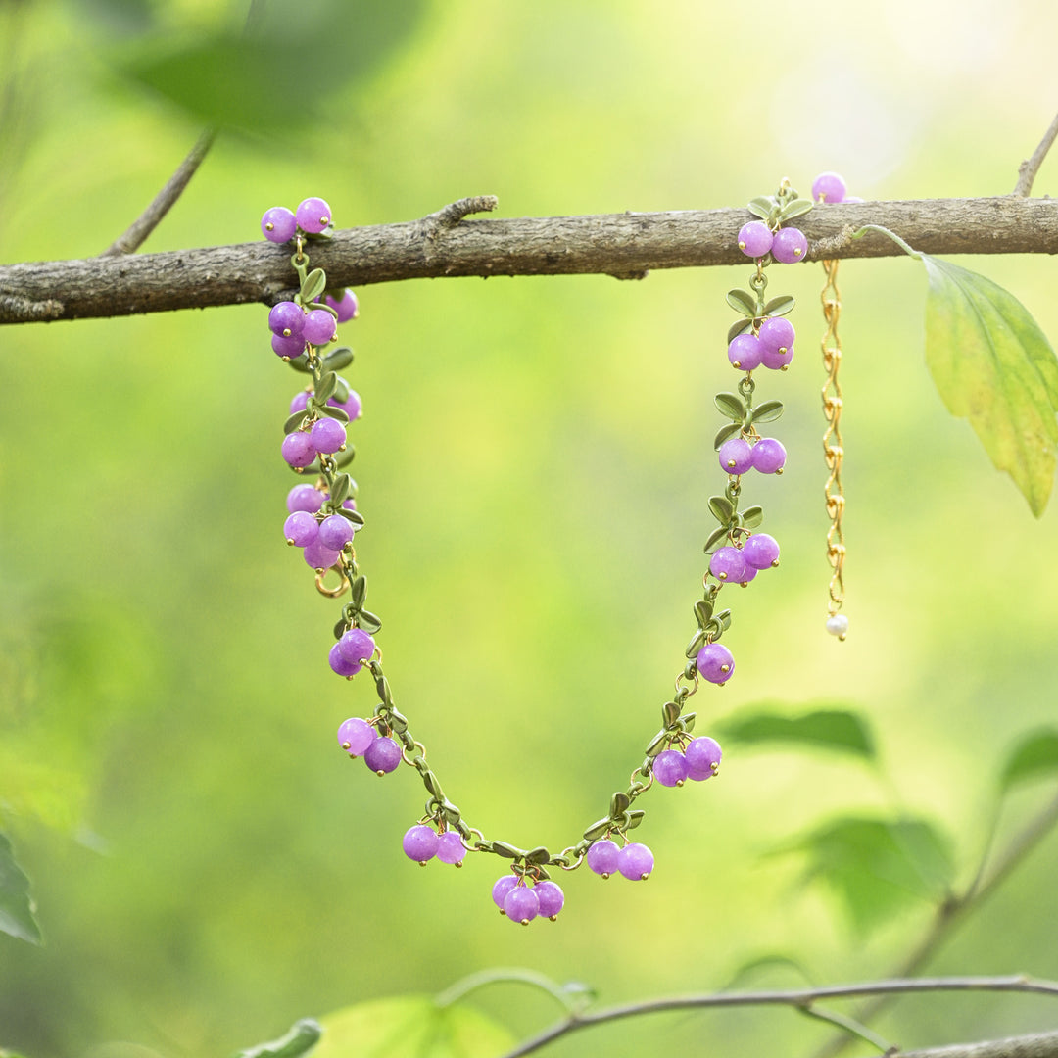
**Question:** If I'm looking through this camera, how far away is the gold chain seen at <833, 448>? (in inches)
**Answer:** 12.1 inches

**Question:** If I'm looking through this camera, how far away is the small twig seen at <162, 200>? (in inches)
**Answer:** 11.4 inches

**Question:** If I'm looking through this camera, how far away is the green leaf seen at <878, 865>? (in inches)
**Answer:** 14.2 inches

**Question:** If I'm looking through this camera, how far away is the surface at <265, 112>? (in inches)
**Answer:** 6.7 inches

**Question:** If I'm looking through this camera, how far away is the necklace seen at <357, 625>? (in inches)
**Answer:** 11.8 inches

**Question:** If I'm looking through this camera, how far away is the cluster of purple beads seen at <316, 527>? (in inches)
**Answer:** 11.4 inches

